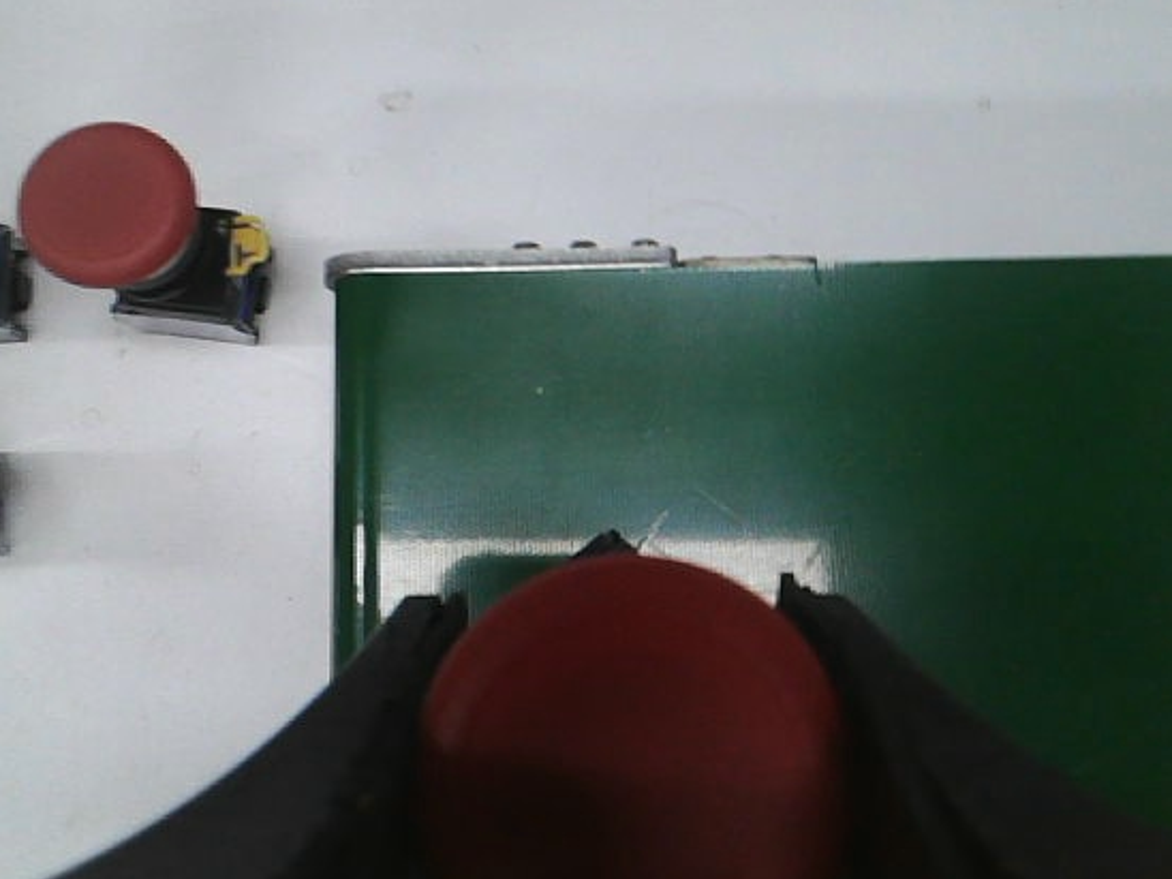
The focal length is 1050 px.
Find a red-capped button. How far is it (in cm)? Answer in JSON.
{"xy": [108, 195], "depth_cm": 23.2}
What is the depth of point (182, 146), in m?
0.311
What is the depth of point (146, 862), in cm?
6.9
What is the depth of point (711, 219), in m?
0.315
